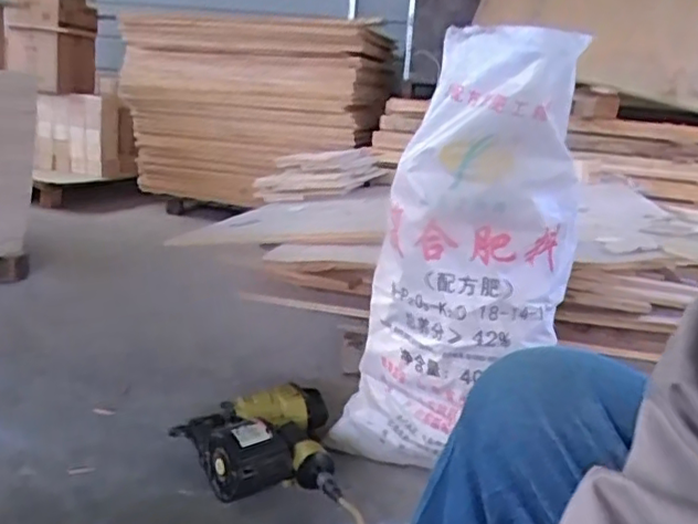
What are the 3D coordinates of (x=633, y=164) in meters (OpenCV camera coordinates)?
(1.139, -0.391, 2.589)

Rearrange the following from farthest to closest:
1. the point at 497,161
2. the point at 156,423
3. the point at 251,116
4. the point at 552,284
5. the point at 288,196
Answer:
the point at 251,116, the point at 288,196, the point at 156,423, the point at 552,284, the point at 497,161

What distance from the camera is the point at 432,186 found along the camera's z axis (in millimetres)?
1047

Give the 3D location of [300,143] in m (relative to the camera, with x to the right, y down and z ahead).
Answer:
(-0.205, -0.507, 2.760)

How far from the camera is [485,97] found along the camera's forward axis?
39.21 inches

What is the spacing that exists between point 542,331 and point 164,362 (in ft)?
3.481

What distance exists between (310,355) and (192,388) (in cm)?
31.2

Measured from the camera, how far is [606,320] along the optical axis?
1406mm

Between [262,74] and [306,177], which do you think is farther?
[262,74]

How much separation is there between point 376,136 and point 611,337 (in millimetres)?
1541

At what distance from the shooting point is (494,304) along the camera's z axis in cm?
107.7

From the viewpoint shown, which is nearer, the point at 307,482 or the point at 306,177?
the point at 307,482

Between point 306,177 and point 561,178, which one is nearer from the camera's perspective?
point 561,178

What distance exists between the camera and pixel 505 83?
3.202ft

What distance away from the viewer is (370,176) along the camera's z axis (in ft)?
8.023

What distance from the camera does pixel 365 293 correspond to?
5.211 ft

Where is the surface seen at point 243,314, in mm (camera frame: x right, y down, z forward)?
(-283, 141, 1733)

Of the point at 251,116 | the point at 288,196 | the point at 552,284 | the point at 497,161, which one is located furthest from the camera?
the point at 251,116

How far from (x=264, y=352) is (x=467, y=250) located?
78.3cm

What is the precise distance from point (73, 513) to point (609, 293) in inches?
44.64

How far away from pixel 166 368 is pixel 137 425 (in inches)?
16.27

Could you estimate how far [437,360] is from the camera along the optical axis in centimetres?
112.2

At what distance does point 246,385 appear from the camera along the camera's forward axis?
65.09 inches
